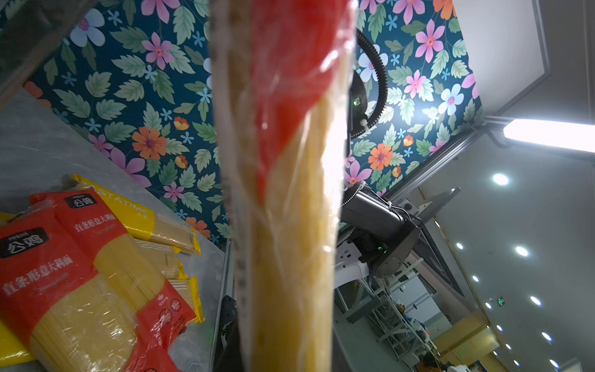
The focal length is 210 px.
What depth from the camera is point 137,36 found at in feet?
1.602

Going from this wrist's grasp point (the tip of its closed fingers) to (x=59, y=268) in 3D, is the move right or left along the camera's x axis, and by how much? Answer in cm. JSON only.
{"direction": "left", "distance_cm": 28.0}

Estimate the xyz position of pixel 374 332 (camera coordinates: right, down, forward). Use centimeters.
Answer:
(3.5, 5.3, 8.2)

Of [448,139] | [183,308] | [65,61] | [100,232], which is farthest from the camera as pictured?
[448,139]

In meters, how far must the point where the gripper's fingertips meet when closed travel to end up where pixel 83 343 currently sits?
0.304

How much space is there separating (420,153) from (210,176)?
0.708 meters

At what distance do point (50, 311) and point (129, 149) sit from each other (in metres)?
0.447

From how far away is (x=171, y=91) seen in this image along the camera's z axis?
54.2cm

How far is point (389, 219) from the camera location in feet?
1.187

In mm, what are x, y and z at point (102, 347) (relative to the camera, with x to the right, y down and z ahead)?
(-225, 183, 254)

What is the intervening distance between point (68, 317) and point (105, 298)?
41mm

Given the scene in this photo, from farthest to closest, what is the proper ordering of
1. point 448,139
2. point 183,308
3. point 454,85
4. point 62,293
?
1. point 448,139
2. point 454,85
3. point 183,308
4. point 62,293

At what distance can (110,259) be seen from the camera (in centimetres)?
31.9

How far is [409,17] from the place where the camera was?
55.8cm

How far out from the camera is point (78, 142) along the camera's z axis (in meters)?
0.466

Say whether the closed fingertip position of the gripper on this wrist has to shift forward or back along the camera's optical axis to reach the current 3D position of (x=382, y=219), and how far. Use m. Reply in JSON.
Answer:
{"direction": "forward", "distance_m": 0.262}

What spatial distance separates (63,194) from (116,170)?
211 millimetres

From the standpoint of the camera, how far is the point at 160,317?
0.328 m

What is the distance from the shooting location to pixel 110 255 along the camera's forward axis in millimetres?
322

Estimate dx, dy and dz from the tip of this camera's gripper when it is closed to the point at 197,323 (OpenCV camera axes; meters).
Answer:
(-0.174, 0.201, 0.319)

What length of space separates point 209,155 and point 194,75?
200 millimetres

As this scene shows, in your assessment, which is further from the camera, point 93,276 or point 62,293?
point 93,276

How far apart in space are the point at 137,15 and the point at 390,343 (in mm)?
692

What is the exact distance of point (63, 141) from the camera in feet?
1.431

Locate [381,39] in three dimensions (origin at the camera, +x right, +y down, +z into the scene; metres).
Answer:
(0.264, -0.382, 0.567)

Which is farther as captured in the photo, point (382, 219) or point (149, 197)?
point (149, 197)

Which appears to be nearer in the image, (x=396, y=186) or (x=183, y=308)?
(x=183, y=308)
